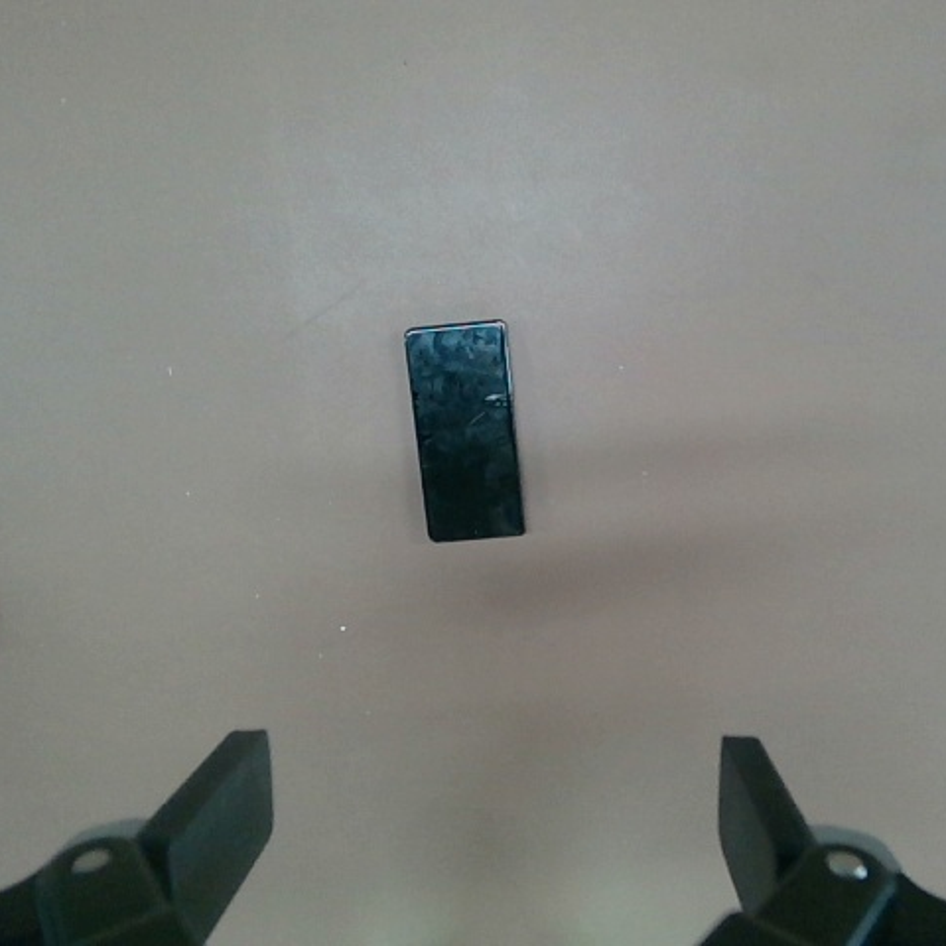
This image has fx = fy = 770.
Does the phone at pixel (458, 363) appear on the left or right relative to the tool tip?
Left.
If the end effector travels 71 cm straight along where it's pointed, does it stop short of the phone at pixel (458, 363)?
No.
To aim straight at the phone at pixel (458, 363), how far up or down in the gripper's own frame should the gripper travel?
9.5 cm up.
